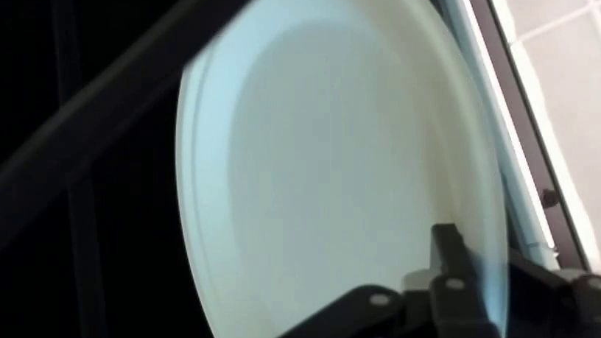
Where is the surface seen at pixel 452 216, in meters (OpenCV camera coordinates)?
(0.046, 0.015, 0.160)

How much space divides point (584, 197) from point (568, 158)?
0.047 meters

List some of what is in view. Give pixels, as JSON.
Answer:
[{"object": "white plate", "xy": [335, 160]}]

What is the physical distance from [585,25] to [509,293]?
1.871ft

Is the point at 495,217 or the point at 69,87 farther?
the point at 69,87

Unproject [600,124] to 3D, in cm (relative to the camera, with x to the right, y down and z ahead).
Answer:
(32.8, -5.0, 56.1)

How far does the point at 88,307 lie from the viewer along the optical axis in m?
0.499

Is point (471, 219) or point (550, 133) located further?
point (550, 133)

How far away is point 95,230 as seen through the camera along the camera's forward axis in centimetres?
51.6

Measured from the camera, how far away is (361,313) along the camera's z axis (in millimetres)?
111

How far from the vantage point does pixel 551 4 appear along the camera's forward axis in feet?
2.011

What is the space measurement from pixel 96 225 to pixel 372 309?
0.451m

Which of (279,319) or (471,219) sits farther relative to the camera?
(279,319)

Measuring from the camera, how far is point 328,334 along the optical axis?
0.105m

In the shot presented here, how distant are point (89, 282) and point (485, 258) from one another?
444 mm

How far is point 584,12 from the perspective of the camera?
0.587 m

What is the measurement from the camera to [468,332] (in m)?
0.095

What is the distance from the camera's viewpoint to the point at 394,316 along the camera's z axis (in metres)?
0.113
